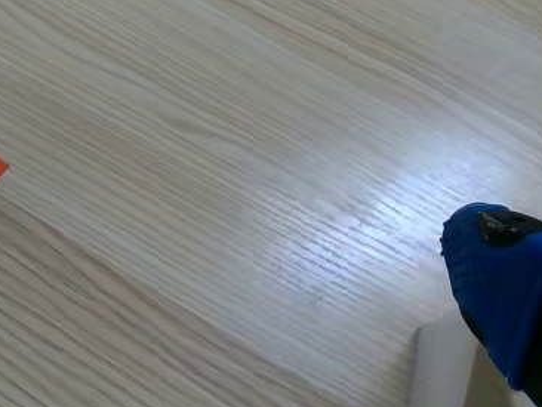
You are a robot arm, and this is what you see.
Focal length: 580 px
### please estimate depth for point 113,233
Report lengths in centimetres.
roughly 27.7 centimetres

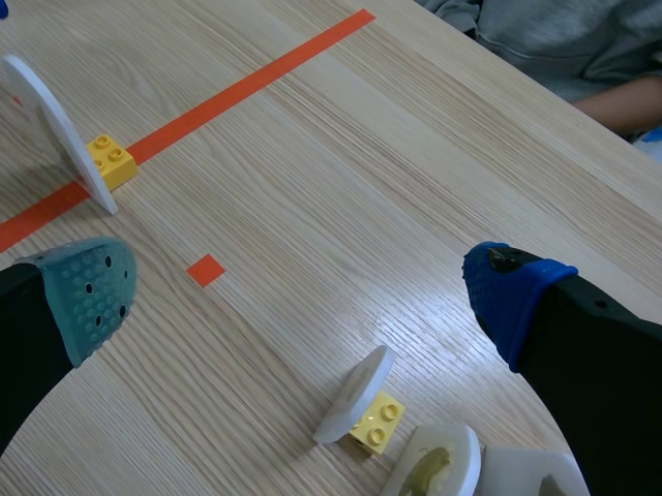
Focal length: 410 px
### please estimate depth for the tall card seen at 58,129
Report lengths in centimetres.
roughly 23.0 centimetres

